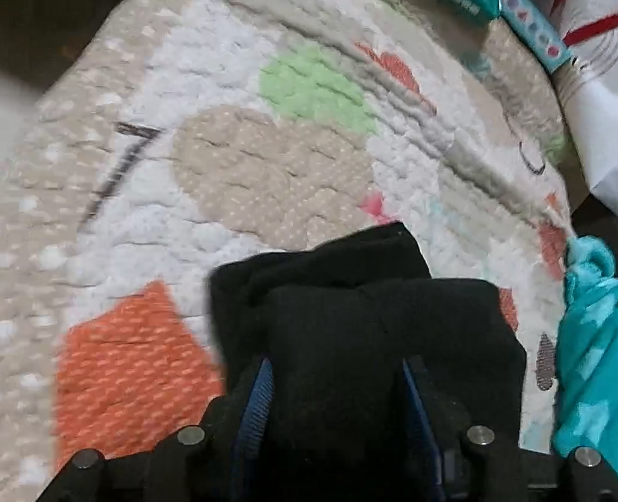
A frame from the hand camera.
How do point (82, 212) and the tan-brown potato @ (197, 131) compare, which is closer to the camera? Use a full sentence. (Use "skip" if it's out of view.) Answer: skip
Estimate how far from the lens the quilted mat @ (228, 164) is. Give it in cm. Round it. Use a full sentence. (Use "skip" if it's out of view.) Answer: In this image, the depth of the quilted mat @ (228, 164) is roughly 18 centimeters.
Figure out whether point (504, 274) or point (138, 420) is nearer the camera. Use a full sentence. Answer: Between point (138, 420) and point (504, 274), the one more in the foreground is point (138, 420).
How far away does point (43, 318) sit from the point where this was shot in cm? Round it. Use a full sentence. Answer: The depth of point (43, 318) is 12 centimeters.
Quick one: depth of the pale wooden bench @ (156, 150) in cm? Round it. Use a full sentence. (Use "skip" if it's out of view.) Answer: skip
